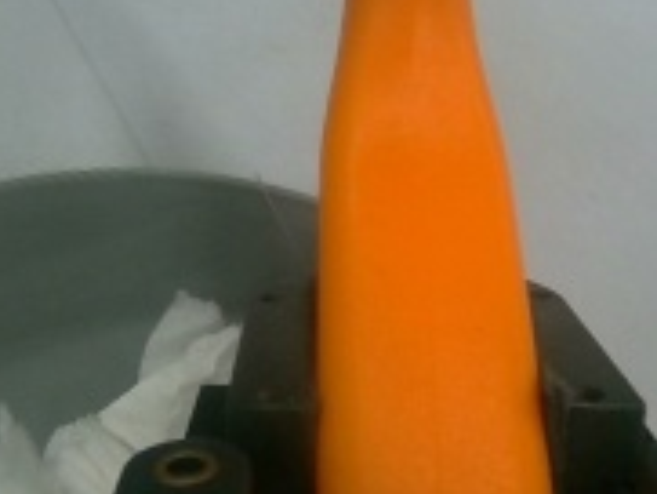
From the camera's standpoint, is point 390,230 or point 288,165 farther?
point 288,165

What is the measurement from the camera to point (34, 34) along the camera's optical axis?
0.806ft

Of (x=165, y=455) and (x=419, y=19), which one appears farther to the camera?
(x=419, y=19)

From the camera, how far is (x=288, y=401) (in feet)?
0.255

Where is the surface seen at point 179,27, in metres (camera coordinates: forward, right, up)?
(0.242, -0.045, 0.066)

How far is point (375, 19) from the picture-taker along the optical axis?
10.8 cm

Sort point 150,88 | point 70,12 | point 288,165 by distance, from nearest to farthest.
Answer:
point 288,165 < point 150,88 < point 70,12

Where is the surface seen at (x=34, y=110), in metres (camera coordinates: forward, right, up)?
(0.226, -0.083, 0.038)

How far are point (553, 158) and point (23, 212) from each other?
0.128 m

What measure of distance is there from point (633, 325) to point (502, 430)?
0.108 metres

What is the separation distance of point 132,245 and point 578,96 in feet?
0.404

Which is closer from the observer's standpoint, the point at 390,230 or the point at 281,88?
the point at 390,230

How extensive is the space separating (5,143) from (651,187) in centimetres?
17.1

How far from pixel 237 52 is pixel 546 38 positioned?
8.8cm

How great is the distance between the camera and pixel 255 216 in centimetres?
18.0

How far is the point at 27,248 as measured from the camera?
0.576 feet

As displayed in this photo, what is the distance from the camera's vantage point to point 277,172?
20.6 cm

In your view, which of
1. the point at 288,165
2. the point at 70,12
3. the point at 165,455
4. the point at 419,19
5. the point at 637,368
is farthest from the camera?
the point at 70,12

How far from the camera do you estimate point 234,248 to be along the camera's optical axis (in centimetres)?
18.2

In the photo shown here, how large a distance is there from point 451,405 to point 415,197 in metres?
0.026

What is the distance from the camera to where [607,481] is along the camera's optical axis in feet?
0.249

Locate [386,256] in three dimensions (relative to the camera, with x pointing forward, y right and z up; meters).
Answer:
(0.089, 0.007, -0.001)

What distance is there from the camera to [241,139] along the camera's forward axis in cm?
21.4
